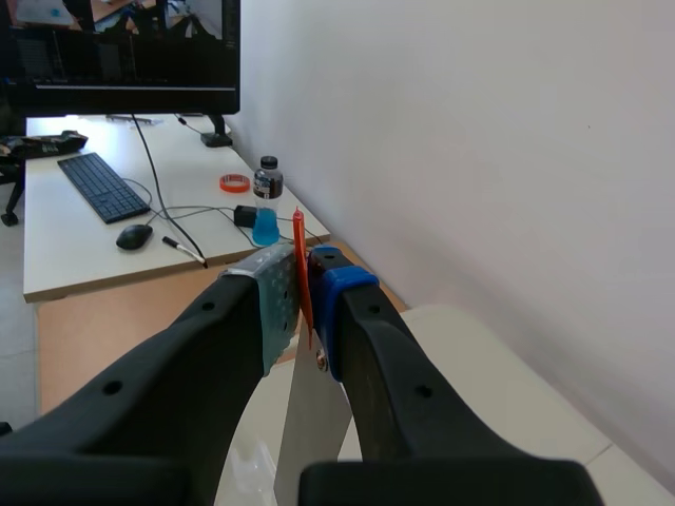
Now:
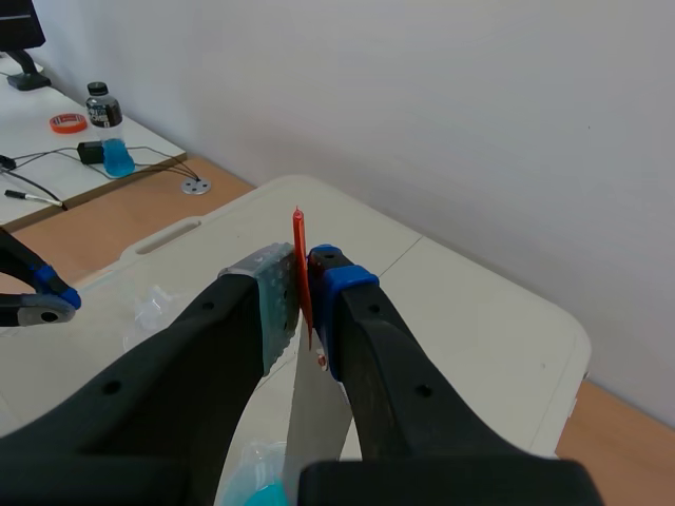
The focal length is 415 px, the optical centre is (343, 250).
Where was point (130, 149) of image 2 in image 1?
[280, 220]
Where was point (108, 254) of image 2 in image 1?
hidden
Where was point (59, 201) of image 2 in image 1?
[203, 258]
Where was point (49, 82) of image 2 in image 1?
[230, 143]
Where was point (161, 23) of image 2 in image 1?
[344, 112]
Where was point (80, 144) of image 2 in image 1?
[238, 207]
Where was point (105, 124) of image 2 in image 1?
[265, 196]
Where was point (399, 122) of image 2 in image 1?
[596, 275]
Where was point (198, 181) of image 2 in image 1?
hidden
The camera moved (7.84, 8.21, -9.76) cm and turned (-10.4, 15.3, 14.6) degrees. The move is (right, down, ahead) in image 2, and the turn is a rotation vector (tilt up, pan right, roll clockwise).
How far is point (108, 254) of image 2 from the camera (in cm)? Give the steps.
Same point in image 1: hidden, so can't triangulate
Depth by eye ≈ 85.6 cm
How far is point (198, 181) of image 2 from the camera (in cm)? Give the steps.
Same point in image 1: hidden, so can't triangulate
Depth by eye ≈ 107.5 cm
